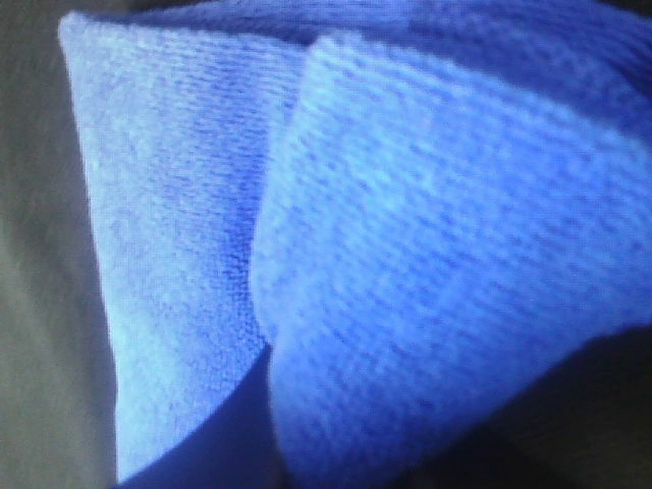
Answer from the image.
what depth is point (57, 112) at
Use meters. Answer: 0.139 m
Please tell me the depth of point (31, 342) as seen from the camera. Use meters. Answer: 0.175 m
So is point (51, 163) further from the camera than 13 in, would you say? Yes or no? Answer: no
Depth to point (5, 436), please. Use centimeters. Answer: 20.0 cm
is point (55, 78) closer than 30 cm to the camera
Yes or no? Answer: yes
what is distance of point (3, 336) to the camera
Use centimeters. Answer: 18.3 cm
